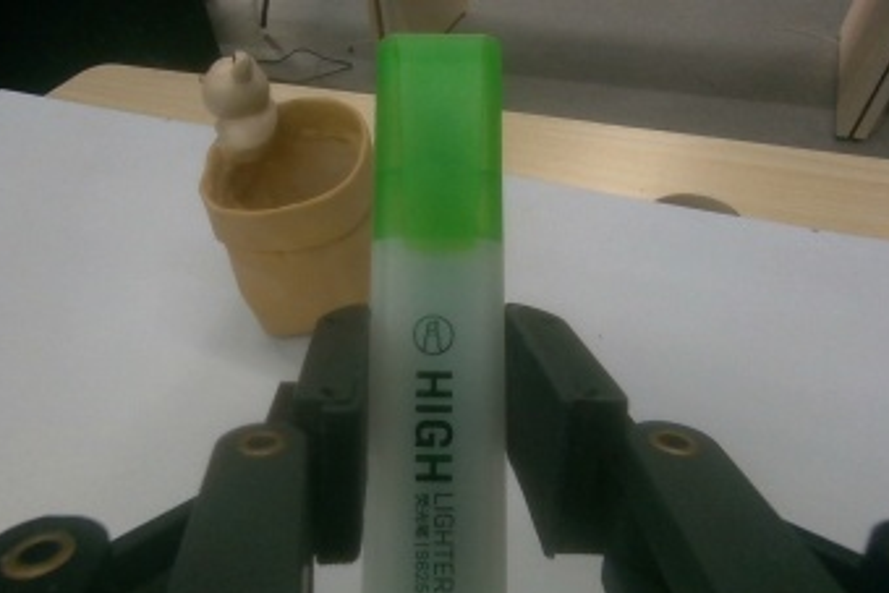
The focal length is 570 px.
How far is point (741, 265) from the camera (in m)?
0.26
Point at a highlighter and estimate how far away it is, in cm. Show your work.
Location: (435, 505)
Opposite edges: (369, 330), (503, 330)
Apparent size = 503 - 369 = 134 px
Actual size ≈ 2.1 cm
Distance = focal length * actual size / apparent size = 570 * 2.1 / 134 = 8.9 cm
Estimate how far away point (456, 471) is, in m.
0.09
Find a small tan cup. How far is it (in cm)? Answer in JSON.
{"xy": [307, 236], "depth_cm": 20.5}
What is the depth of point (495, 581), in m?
0.09
